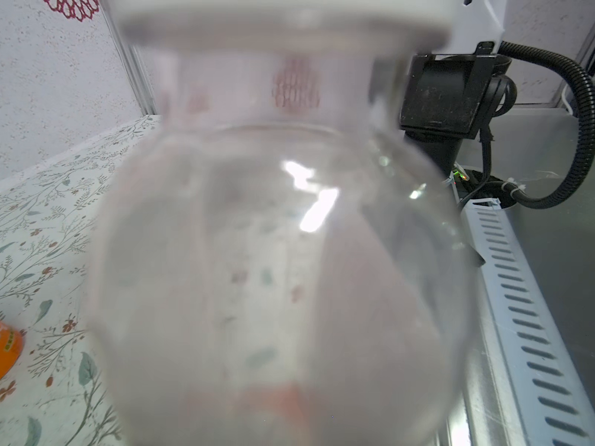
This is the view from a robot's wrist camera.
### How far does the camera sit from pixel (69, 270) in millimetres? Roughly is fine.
279mm

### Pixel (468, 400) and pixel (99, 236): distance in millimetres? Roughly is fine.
342mm

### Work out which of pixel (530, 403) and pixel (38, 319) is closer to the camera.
Pixel (530, 403)

